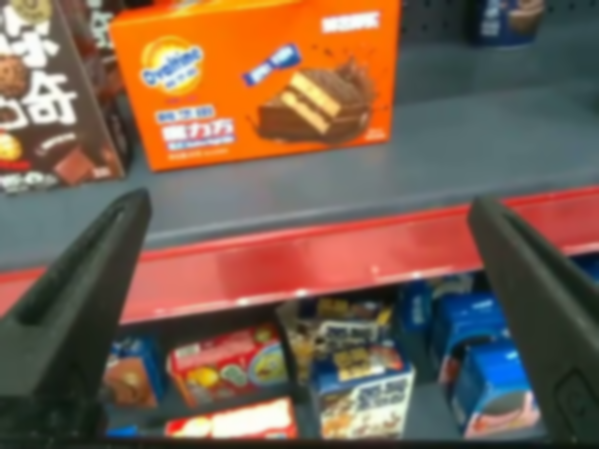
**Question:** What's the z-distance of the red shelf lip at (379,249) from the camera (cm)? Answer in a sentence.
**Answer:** The distance from the camera to the red shelf lip at (379,249) comes out to 24.3 cm.

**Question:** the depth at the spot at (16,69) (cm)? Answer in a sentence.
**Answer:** The depth of the spot at (16,69) is 22.9 cm.

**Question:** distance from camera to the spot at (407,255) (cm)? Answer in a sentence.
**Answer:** From where the picture was taken, the spot at (407,255) is about 24.6 cm away.

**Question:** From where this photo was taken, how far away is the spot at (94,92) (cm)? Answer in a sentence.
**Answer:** The spot at (94,92) is at a depth of 24.5 cm.

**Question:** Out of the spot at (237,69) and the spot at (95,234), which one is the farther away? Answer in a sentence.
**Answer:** Between the spot at (95,234) and the spot at (237,69), the one that lies farther from the camera is the spot at (237,69).

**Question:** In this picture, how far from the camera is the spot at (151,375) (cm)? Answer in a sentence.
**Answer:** The distance from the camera to the spot at (151,375) comes out to 55.8 cm.

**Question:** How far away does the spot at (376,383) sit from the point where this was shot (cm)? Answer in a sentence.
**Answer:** The distance from the camera to the spot at (376,383) is 43.5 cm.

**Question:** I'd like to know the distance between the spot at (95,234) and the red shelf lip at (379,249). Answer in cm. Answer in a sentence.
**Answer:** Measured point to point, the spot at (95,234) and the red shelf lip at (379,249) are 17.5 cm apart.

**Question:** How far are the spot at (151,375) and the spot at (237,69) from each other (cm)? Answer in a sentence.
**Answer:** Between the spot at (151,375) and the spot at (237,69), the distance is 46.4 cm.

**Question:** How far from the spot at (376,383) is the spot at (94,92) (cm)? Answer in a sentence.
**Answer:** In the real scene, the spot at (94,92) and the spot at (376,383) are separated by 37.5 cm, point to point.

